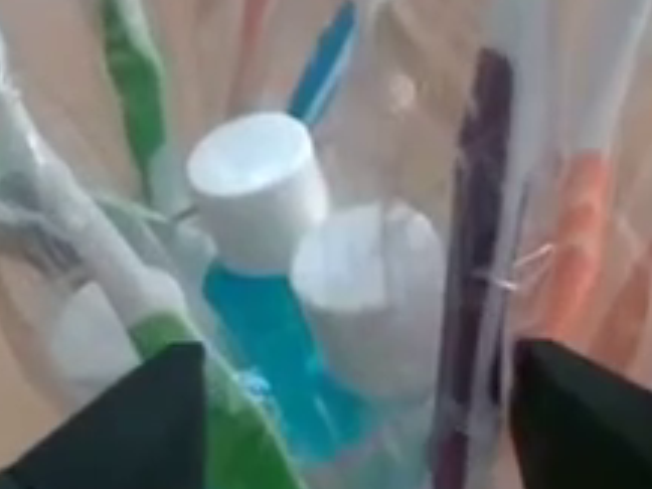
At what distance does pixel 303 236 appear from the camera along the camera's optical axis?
16.6 centimetres

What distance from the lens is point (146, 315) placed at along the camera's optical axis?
0.399ft

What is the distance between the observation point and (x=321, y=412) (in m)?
0.15

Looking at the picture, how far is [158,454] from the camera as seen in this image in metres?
0.08

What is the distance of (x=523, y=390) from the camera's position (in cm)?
10.2

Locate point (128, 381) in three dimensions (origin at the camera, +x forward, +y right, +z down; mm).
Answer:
(92, -19, 13)

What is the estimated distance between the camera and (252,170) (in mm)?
165

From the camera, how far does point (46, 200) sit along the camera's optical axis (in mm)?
116

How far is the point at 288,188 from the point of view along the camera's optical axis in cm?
16.3

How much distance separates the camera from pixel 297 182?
0.16 m
